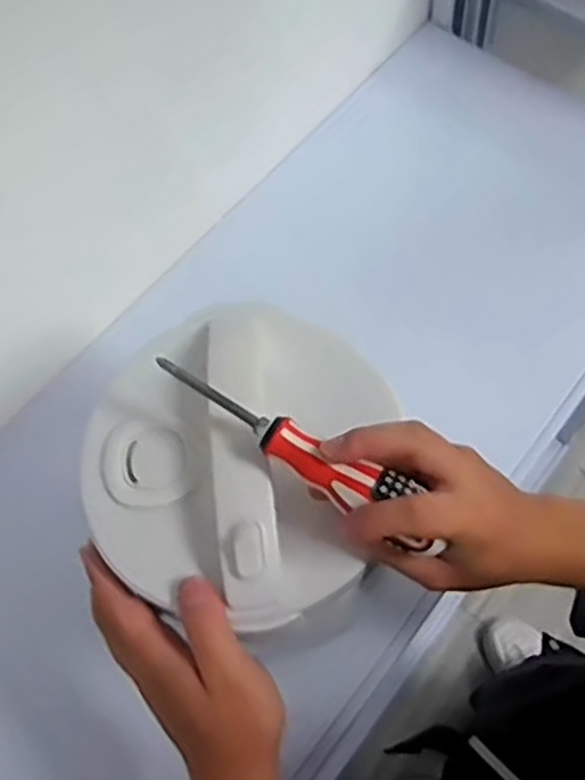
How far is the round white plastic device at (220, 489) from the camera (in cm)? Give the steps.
Edge pixels: (243, 303), (243, 633)
Actual span ≈ 19.5 cm
Apparent span = 633 − 303 = 330 px
Focal length ≈ 770 px
Depth = focal length × actual span ÷ apparent span = 770 × 19.5 ÷ 330 = 45.5 cm
